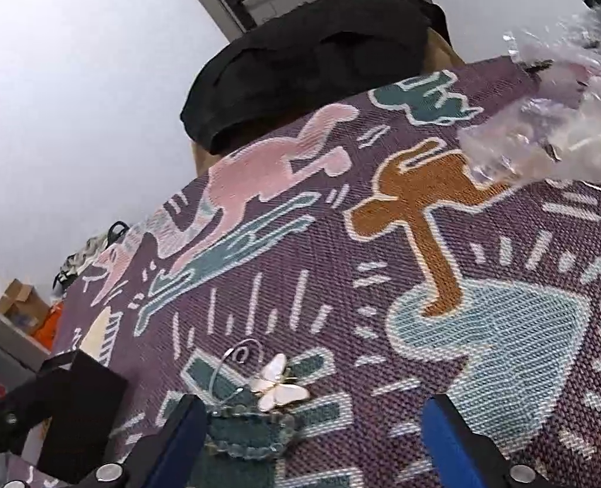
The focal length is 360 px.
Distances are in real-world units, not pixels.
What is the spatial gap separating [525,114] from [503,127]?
0.026 metres

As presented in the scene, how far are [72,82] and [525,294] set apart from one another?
1.923m

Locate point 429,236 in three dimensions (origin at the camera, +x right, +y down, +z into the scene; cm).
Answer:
(8.5, -0.7, 23.2)

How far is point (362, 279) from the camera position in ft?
0.769

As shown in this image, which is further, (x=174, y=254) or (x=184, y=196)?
(x=184, y=196)

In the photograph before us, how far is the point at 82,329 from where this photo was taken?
44.9cm

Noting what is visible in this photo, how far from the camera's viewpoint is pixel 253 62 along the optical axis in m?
0.583

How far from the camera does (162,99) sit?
1526 mm

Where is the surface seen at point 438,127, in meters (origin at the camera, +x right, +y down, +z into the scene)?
(0.132, -0.118, 0.324)

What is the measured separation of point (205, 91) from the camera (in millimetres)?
629

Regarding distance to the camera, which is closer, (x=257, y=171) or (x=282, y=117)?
(x=257, y=171)

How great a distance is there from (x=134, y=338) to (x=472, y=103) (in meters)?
0.431

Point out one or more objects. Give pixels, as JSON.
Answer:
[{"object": "bracelet", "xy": [250, 431]}]

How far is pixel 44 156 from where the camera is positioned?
1.566 m

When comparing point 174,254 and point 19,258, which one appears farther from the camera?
point 19,258

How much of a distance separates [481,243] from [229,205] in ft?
1.007

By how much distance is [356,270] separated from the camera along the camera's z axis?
0.800ft

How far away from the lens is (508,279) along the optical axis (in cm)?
17.6
